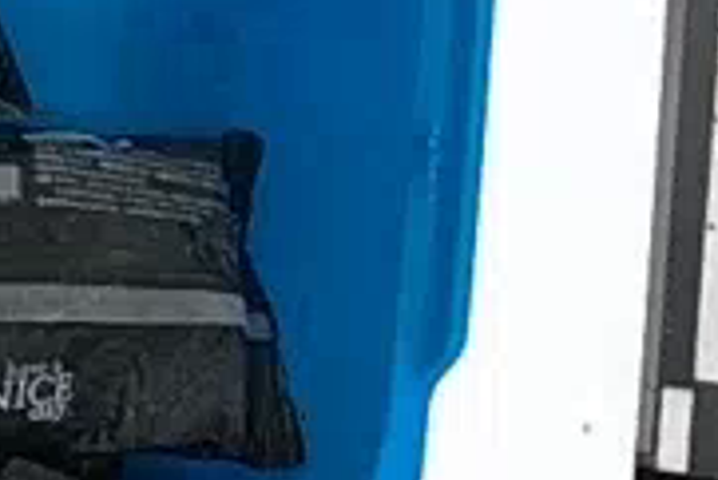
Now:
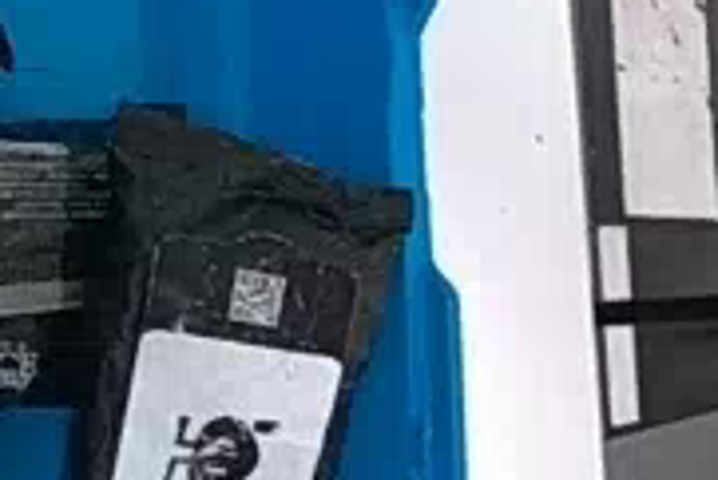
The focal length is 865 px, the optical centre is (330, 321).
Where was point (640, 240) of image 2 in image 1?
[706, 407]
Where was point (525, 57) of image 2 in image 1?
[585, 334]
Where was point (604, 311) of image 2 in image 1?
out of view
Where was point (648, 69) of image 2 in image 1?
out of view
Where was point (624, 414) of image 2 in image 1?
out of view
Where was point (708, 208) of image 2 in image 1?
out of view
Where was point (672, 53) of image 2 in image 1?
out of view
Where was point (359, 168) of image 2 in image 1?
out of view
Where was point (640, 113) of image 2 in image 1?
out of view
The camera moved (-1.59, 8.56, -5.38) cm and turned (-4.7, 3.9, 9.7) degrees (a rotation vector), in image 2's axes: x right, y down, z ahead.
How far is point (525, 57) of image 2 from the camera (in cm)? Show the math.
Same point in image 1: (585, 334)
Lens distortion: small
Without the rotation = (585, 334) rotated by (4.7, -3.9, -9.7) degrees = (516, 226)
Disparity in y = 226 − 57 = 169 px
Pixels from centre = 226 − 321 = -95 px
Depth = (focal length × move down − pixels from centre × move ahead) / disparity = (865 × 8.56 − (-95) × (-5.38)) / 169 = (7404.4 − 511.1) / 169 = 6893.3 / 169 = 40.8 cm
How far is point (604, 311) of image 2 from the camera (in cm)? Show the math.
Same point in image 1: out of view, so can't triangulate
Estimated depth ≈ 162.3 cm
